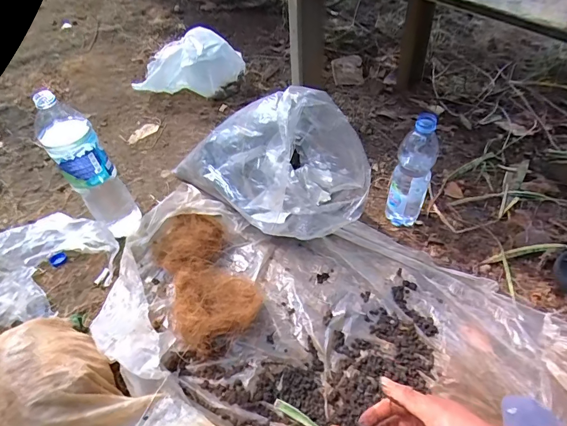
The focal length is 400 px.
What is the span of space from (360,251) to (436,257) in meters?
0.142

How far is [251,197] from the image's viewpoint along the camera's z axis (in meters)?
0.742

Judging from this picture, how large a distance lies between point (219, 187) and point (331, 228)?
0.871 feet

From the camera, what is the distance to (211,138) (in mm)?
820

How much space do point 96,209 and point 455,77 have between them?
985 millimetres

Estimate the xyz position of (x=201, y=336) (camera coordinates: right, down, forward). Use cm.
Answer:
(-12.5, 18.7, 60.1)

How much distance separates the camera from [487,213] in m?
0.794

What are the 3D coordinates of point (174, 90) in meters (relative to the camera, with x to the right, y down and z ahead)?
(-0.322, -0.363, 1.171)

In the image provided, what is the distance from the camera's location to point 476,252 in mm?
748

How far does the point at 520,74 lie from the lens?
1099 millimetres

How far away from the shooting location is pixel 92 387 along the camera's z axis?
1.703ft

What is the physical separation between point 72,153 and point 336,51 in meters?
0.953

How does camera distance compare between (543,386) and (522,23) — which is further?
(543,386)

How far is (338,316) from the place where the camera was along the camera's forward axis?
26.40 inches

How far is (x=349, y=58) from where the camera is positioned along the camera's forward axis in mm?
1306

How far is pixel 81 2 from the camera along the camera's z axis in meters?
1.825

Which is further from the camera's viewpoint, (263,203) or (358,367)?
(263,203)

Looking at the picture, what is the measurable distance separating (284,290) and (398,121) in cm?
56.0

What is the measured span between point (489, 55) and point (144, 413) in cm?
122.9

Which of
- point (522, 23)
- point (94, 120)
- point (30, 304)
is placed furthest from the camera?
point (94, 120)

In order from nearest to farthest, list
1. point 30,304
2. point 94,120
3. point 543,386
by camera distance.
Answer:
point 543,386 → point 30,304 → point 94,120

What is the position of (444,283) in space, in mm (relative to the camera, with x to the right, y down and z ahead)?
(281, 124, 693)
